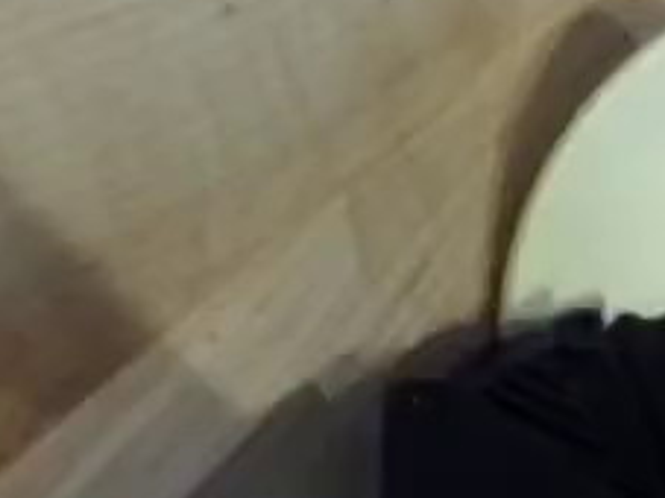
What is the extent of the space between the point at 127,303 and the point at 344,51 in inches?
1.99

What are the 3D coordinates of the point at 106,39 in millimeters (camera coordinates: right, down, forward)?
(-26, -24, 123)

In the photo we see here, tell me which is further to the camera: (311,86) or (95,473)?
(311,86)

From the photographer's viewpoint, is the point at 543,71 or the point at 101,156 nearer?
the point at 101,156

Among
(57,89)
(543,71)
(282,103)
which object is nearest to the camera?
(57,89)

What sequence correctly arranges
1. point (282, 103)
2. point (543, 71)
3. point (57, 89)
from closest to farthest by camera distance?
point (57, 89) < point (282, 103) < point (543, 71)

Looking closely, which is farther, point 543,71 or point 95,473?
point 543,71

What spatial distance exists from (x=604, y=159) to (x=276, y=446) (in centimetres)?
8.2

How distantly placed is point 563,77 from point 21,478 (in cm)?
11.9

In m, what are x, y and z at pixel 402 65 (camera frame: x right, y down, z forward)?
(0.011, -0.028, 0.166)

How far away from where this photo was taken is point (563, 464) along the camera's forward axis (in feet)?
0.483

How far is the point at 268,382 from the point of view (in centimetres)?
15.1

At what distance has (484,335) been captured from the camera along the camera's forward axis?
0.185 meters

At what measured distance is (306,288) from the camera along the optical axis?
0.154 m

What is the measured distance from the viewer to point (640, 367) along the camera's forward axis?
16.8cm

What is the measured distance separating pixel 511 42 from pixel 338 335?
0.065 meters

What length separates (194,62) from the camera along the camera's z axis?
0.133 m

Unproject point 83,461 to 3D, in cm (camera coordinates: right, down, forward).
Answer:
(-2.9, 2.5, 12.7)

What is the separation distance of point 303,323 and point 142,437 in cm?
3.1

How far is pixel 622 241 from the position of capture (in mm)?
196

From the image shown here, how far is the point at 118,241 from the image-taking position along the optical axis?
0.418 ft

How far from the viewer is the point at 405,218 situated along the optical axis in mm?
172

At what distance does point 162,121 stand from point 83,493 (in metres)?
0.046
